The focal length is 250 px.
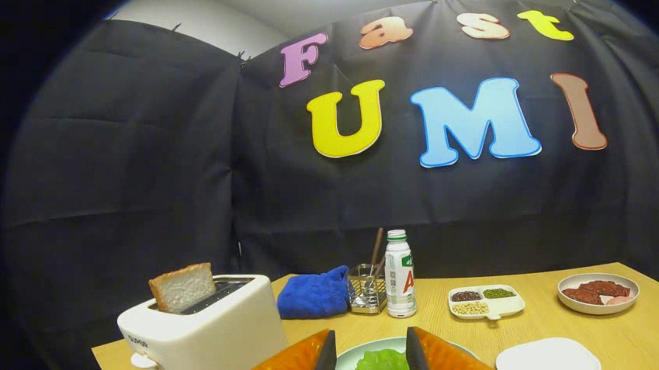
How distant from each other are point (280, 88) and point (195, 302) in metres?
1.055

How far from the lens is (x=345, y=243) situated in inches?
31.96

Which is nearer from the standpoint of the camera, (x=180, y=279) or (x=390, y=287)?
(x=180, y=279)

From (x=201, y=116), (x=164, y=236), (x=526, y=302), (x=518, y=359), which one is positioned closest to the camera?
(x=518, y=359)

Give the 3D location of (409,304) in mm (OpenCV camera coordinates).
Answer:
(155, 271, 436)

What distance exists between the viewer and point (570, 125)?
0.458 metres

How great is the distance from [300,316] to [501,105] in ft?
2.688

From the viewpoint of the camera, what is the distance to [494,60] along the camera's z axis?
1.957ft

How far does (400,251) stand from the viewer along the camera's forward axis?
17.83 inches

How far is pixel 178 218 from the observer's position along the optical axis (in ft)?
2.919

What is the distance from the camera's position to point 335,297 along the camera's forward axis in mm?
496

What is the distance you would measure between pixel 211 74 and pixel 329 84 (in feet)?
2.105

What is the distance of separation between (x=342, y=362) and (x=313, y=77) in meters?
1.071

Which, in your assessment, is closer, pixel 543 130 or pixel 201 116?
pixel 543 130

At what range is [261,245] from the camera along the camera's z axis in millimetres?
1023

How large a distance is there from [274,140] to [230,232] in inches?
19.95

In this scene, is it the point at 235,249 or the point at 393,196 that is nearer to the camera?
the point at 393,196

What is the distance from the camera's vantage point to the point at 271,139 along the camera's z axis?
104.0cm

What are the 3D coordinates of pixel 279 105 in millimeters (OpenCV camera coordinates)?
(-224, -403, 1049)

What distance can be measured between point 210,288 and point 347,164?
0.633 m

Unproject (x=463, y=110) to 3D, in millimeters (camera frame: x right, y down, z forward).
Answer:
(366, -266, 637)

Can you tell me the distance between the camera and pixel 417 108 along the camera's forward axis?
0.725 m

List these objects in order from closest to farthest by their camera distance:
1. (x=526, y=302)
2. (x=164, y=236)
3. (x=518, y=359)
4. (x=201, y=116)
(x=518, y=359) < (x=526, y=302) < (x=164, y=236) < (x=201, y=116)
